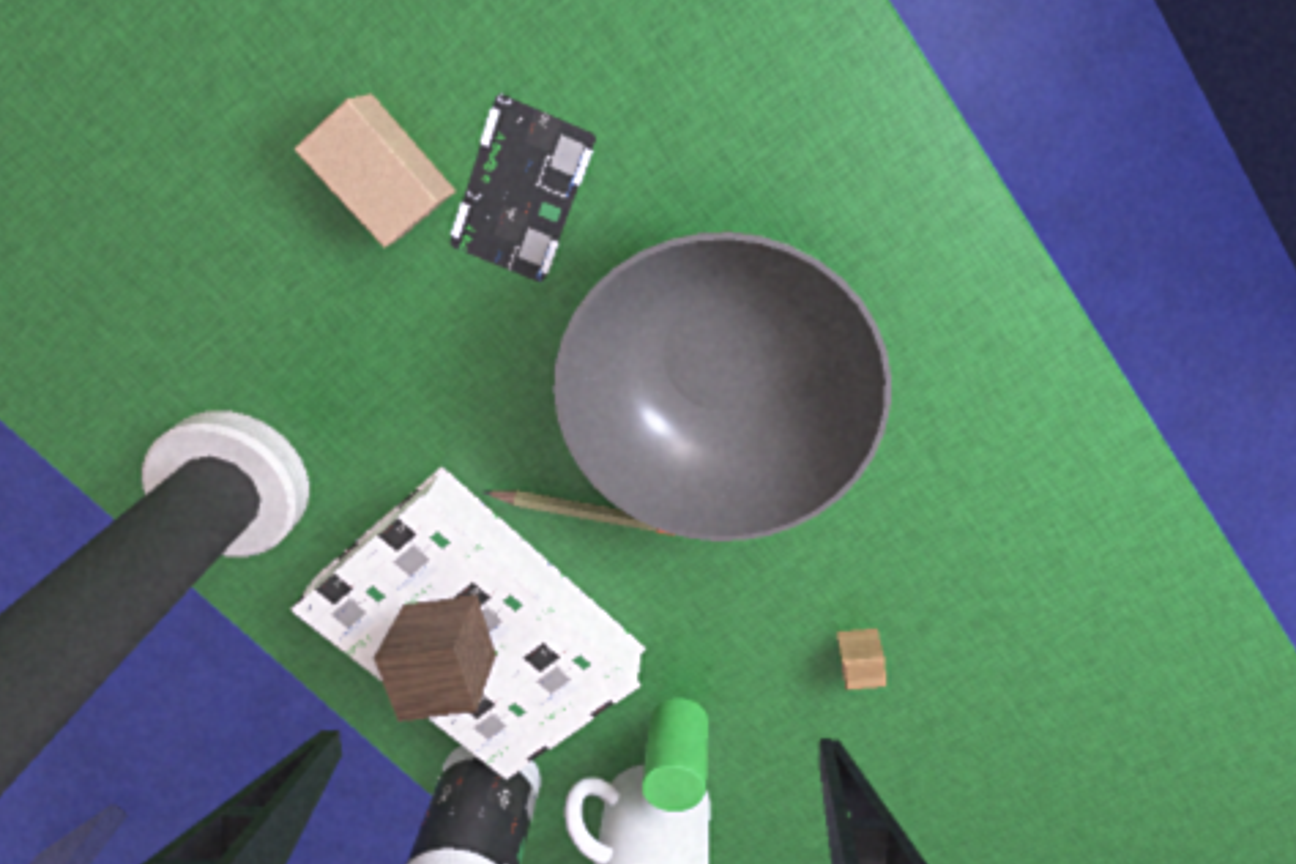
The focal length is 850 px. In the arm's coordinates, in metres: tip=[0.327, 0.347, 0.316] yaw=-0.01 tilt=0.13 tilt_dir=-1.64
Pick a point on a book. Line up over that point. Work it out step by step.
Book: at (520, 611)
Spot straight below the gripper: (682, 250)
Gap right in the picture ≈ -0.099 m
Gap up in the picture ≈ -0.220 m
Picture right, in the arm's axes = (cos(yaw), sin(yaw)) = (cos(-0.01), sin(-0.01)) = (1.000, -0.010)
Picture up, in the arm's axes = (-sin(yaw), cos(yaw)) = (0.010, 1.000)
Move = gap right × picture right + gap up × picture up = -0.099 × (1.000, -0.010) + (-0.220) × (0.010, 1.000) = (-0.101, -0.219) m
Goal = tip + move = (0.327, 0.347) + (-0.101, -0.219) = (0.226, 0.128) m
Distance to move = √((-0.101)² + (-0.219)²) = 0.241 m
Lined up to begin with (within 0.02 m)? 0.241 ≥ 0.02, so no
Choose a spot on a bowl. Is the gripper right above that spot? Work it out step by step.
Bowl: at (723, 386)
Spot straight below the gripper: (682, 250)
Gap right in the picture ≈ 0.021 m
Gap up in the picture ≈ -0.086 m
Picture right, in the arm's axes = (cos(yaw), sin(yaw)) = (cos(-0.01), sin(-0.01)) = (1.000, -0.010)
Picture up, in the arm's axes = (-sin(yaw), cos(yaw)) = (0.010, 1.000)
Move = gap right × picture right + gap up × picture up = 0.021 × (1.000, -0.010) + (-0.086) × (0.010, 1.000) = (0.020, -0.086) m
Goal = tip + move = (0.327, 0.347) + (0.020, -0.086) = (0.347, 0.261) m
Distance to move = √(0.020² + (-0.086)²) = 0.088 m
Lined up (within 0.02 m)? 0.088 ≥ 0.02, so no
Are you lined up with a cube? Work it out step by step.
Cube: at (436, 657)
Spot straight below the gripper: (682, 250)
Gap right in the picture ≈ -0.135 m
Gap up in the picture ≈ -0.215 m
Picture right, in the arm's axes = (cos(yaw), sin(yaw)) = (cos(-0.01), sin(-0.01)) = (1.000, -0.010)
Picture up, in the arm's axes = (-sin(yaw), cos(yaw)) = (0.010, 1.000)
Move = gap right × picture right + gap up × picture up = -0.135 × (1.000, -0.010) + (-0.215) × (0.010, 1.000) = (-0.137, -0.214) m
Goal = tip + move = (0.327, 0.347) + (-0.137, -0.214) = (0.190, 0.133) m
Distance to move = √((-0.137)² + (-0.214)²) = 0.254 m
Lined up (within 0.02 m)? 0.254 ≥ 0.02, so no
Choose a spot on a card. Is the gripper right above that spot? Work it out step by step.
Card: at (520, 187)
Spot straight below the gripper: (682, 250)
Gap right in the picture ≈ -0.086 m
Gap up in the picture ≈ 0.025 m
Picture right, in the arm's axes = (cos(yaw), sin(yaw)) = (cos(-0.01), sin(-0.01)) = (1.000, -0.010)
Picture up, in the arm's axes = (-sin(yaw), cos(yaw)) = (0.010, 1.000)
Move = gap right × picture right + gap up × picture up = -0.086 × (1.000, -0.010) + 0.025 × (0.010, 1.000) = (-0.086, 0.026) m
Goal = tip + move = (0.327, 0.347) + (-0.086, 0.026) = (0.241, 0.373) m
Distance to move = √((-0.086)² + 0.026²) = 0.090 m
Lined up (within 0.02 m)? 0.090 ≥ 0.02, so no
